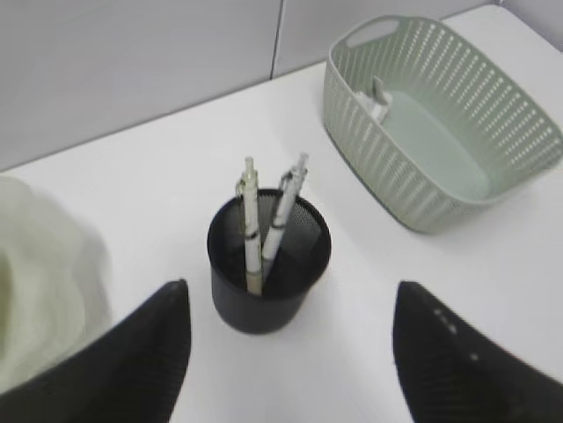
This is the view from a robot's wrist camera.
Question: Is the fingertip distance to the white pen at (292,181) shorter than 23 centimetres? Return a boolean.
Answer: True

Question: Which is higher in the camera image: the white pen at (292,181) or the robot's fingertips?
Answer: The white pen at (292,181)

